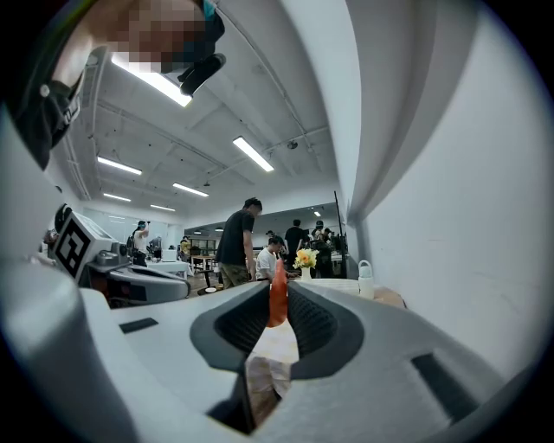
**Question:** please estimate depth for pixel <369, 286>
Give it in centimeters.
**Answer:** 56.5 cm

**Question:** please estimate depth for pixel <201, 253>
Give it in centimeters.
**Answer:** 499.3 cm

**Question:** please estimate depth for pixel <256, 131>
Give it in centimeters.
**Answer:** 229.5 cm

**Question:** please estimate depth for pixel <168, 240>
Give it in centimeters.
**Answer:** 509.2 cm

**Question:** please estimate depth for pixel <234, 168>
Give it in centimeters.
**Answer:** 379.5 cm

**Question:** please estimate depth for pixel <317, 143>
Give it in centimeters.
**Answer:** 250.4 cm

